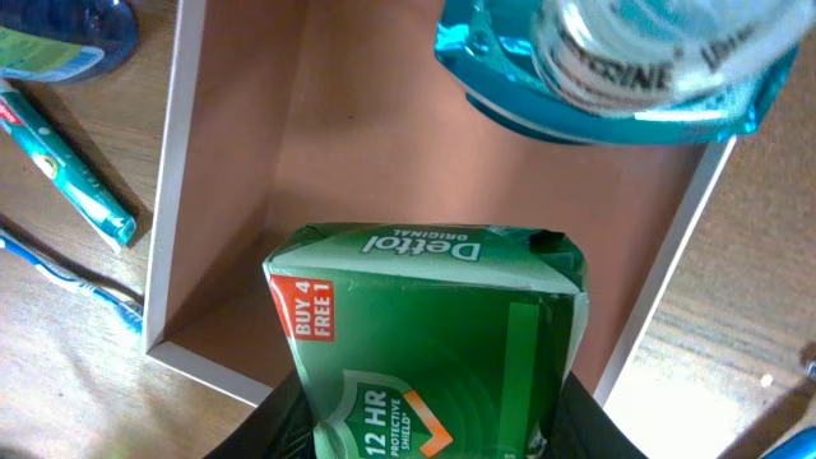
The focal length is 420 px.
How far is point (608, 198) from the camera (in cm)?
21.6
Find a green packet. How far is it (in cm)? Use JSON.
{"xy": [431, 313], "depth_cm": 6.3}
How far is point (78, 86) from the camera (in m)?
0.28
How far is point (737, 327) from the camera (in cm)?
21.5
